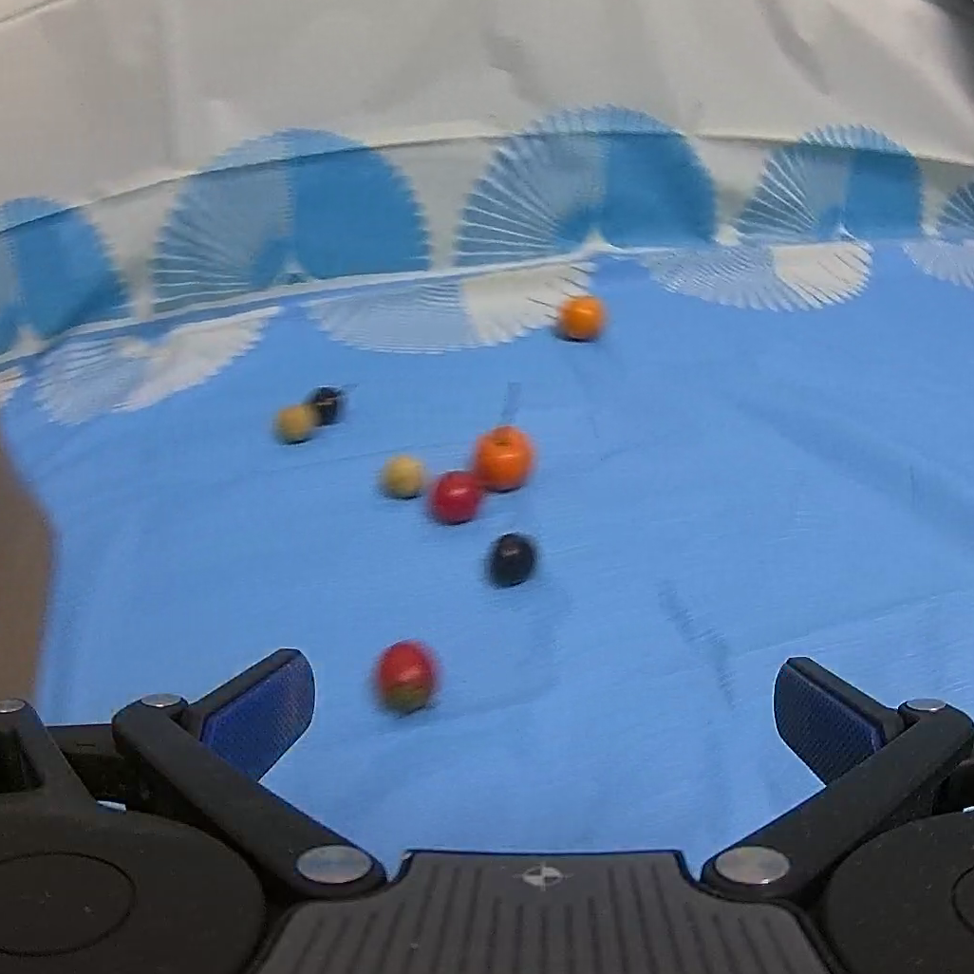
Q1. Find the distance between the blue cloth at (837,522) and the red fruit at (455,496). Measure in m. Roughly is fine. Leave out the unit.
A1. 0.23

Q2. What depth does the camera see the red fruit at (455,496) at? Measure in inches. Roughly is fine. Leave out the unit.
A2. 16

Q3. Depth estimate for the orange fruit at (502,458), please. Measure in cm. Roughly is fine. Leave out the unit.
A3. 43

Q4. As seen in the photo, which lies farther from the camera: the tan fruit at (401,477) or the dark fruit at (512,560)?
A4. tan fruit

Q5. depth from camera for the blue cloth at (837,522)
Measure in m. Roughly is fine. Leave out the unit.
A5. 0.40

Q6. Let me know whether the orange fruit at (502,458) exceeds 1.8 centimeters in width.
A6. Yes.

